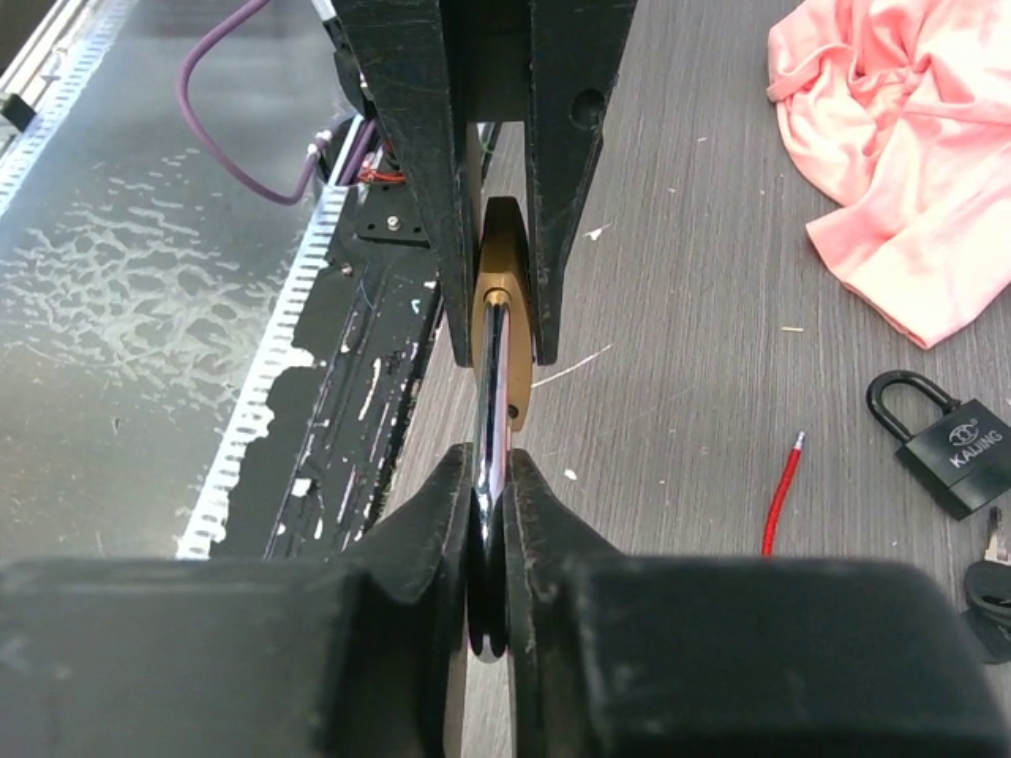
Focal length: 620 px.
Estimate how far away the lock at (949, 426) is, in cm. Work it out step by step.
Real size ≈ 5.4 cm
Opposite edges: (907, 466), (978, 401)
Apparent size = sqrt((978 - 907)^2 + (466 - 401)^2) = 96 px
Distance = focal length * real size / apparent size = 620 * 5.4 / 96 = 34.9 cm
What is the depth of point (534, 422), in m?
0.418
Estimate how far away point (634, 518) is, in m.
0.380
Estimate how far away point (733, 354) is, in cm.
41.3
